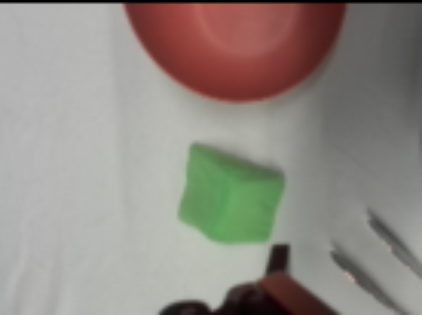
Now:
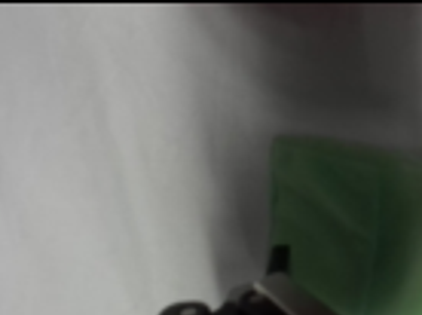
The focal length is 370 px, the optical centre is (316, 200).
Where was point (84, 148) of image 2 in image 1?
[101, 131]
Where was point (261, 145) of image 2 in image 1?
[186, 146]
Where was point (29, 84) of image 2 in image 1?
[81, 97]
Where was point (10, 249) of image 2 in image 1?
[56, 172]
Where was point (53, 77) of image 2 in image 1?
[93, 96]
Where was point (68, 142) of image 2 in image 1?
[94, 127]
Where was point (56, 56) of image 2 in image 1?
[96, 87]
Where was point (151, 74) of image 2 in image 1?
[139, 104]
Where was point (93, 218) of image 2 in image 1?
[99, 165]
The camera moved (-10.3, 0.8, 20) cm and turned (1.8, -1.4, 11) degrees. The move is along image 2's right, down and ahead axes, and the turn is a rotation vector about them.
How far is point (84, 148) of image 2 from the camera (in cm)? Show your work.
In image 1: (101, 131)
Lens distortion: small
With the camera's turn undone = (101, 131) rotated by (-1.8, 1.4, -11) degrees = (106, 184)
Parallax in y = 184 − 148 = 36 px
Pixels from centre = 184 − 200 = -16 px
Depth = (focal length × move down − pixels from centre × move ahead) / parallax = (370 × 0.8 − (-16) × 20) / 36 = (296 − (-320)) / 36 = 616 / 36 = 17.1 cm
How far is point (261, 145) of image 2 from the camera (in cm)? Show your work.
In image 1: (186, 146)
Lens distortion: small
With the camera's turn undone = (186, 146) rotated by (-1.8, 1.4, -11) degrees = (190, 183)
Parallax in x = 190 − 261 = -71 px
Pixels from centre = 190 − 316 = -126 px
Depth = (focal length × move right − pixels from centre × move ahead) / parallax = (370 × (-10.3) − (-126) × 20) / (-71) = (-3811 − (-2520)) / (-71) = -1291 / (-71) = 18.2 cm
